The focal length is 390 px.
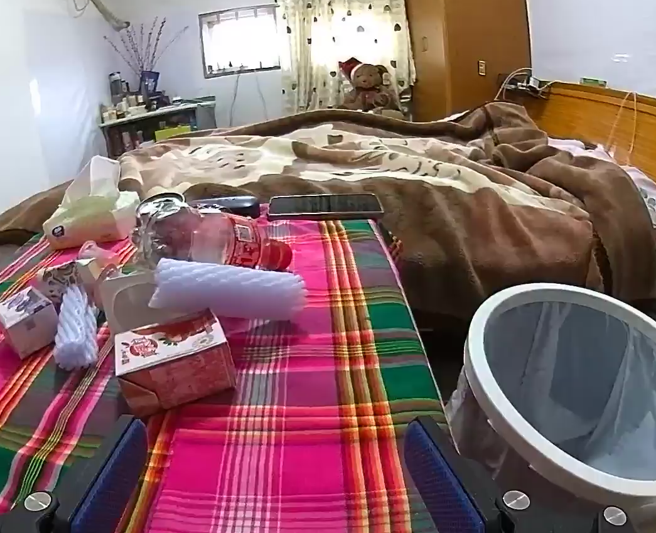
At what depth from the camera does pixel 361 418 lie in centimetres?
20.8

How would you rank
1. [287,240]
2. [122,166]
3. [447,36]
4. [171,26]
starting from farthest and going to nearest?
[171,26] > [447,36] > [122,166] > [287,240]

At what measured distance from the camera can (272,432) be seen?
198 mm

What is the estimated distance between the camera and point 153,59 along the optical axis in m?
2.330

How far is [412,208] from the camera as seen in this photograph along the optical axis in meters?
0.727

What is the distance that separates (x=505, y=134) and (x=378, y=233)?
1.131 m

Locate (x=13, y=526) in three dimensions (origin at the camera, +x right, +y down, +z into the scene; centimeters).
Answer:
(-6.0, 4.9, 4.3)

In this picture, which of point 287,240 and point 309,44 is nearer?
point 287,240

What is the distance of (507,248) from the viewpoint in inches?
27.28

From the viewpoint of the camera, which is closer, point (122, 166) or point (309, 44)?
point (122, 166)

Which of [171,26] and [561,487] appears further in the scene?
[171,26]

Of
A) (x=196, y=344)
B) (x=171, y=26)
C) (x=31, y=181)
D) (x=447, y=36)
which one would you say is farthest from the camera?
(x=171, y=26)

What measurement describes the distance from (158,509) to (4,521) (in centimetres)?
12.3

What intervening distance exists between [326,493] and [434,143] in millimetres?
1332

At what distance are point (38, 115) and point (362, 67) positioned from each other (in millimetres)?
1995

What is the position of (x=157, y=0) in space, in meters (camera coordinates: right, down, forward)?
(-1.114, -2.009, 2.141)

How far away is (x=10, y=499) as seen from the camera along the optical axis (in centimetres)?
13.2

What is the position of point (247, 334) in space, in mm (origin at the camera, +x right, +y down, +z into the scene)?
(-60, 51, 282)

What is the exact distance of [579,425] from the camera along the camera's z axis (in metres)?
0.334

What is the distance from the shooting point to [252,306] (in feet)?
0.861

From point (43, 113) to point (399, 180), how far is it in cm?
191.2

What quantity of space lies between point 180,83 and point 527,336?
9.225 feet

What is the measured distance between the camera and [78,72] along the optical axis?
1.823 meters
